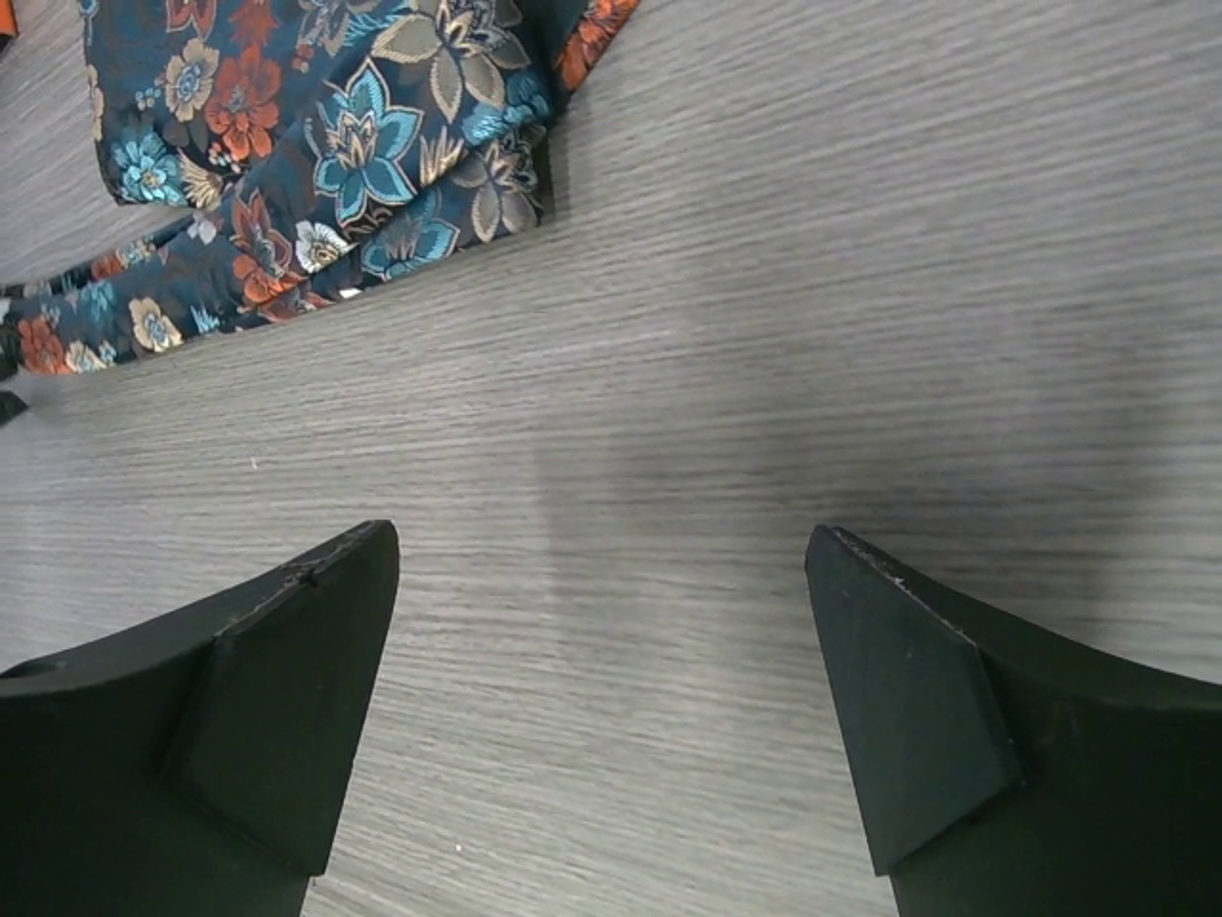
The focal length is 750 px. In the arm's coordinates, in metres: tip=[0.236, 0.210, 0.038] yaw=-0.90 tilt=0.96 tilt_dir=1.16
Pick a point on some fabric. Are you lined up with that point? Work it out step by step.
Fabric: pixel (346, 142)
Spot straight below the gripper: (668, 530)
Offset right in the image ≈ -0.065 m
Offset up in the image ≈ 0.089 m
Image right, in the arm's axes = (cos(yaw), sin(yaw)) = (cos(-0.90), sin(-0.90)) = (0.622, -0.783)
Image up, in the arm's axes = (-sin(yaw), cos(yaw)) = (0.783, 0.622)
Move = offset right · image right + offset up · image up = -0.065 · (0.622, -0.783) + 0.089 · (0.783, 0.622) = (0.029, 0.106) m
New position = tip + move = (0.236, 0.210) + (0.029, 0.106) = (0.265, 0.316) m
Length of the move = √(0.029² + 0.106²) = 0.110 m
Lined up (within 0.02 m)? 0.110 ≥ 0.02, so no
